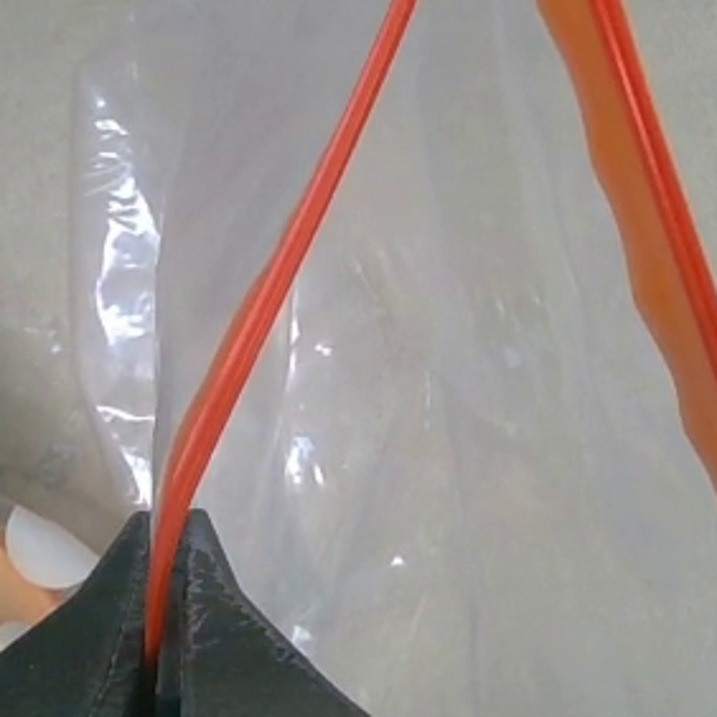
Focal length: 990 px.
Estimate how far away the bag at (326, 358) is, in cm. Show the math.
Real size ≈ 19.7 cm
Endpoints: (98, 416), (704, 263)
Size in the image = √((704 − 98)² + (416 − 263)²) = 625 px
Depth = focal length × real size / size in the image = 990 × 19.7 / 625 = 31.2 cm
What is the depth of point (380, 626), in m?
0.32
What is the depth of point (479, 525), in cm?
31.2
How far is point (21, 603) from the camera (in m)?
0.28
